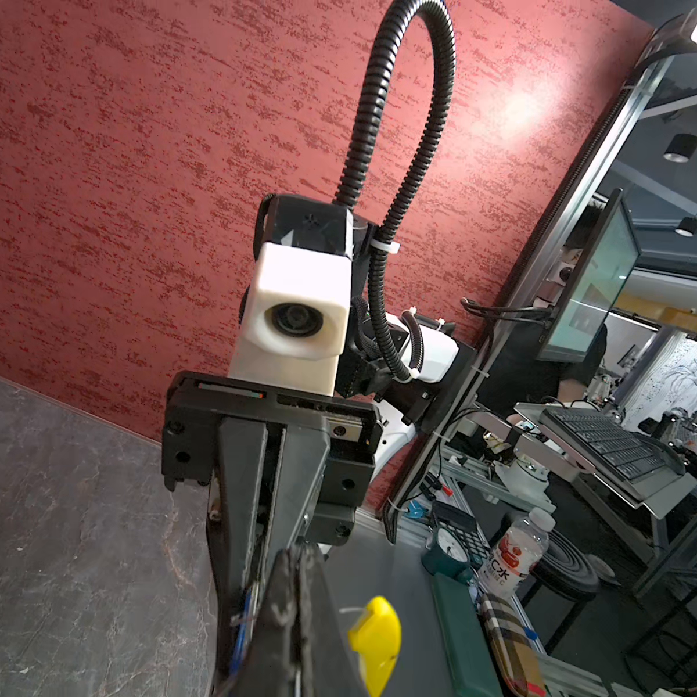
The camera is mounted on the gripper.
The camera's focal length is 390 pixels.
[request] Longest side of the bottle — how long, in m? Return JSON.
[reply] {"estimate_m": 0.175}
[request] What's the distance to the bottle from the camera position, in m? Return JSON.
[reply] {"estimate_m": 0.724}
